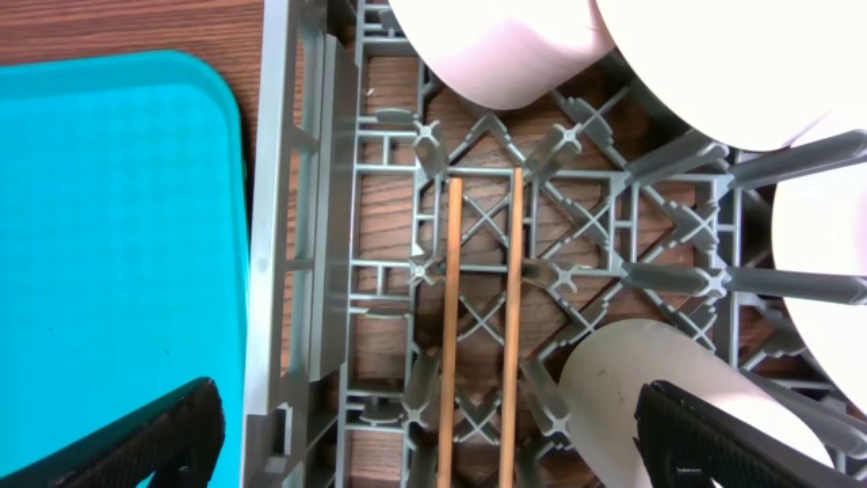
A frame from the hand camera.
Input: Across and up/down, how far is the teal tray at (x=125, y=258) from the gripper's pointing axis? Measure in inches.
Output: left by 7.3 in, down by 1.9 in
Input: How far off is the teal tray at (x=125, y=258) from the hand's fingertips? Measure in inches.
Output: 9.9 in
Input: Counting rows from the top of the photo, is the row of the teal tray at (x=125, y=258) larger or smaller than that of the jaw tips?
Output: smaller
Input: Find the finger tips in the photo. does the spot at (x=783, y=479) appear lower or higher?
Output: lower
